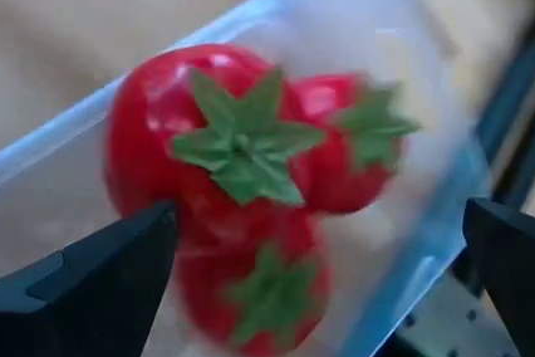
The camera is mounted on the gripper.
**How far into the scene is the round red tomato near x=207, y=108, counting from the camera? (in centimetres) Use a full sentence.**
The round red tomato near x=207, y=108 lies at roughly 12.8 cm from the camera.

**Jaw opening for the round red tomato near x=207, y=108? (in centimetres) Use a full sentence.**
To fit around the round red tomato near x=207, y=108, the fingers should spread 6.9 cm.

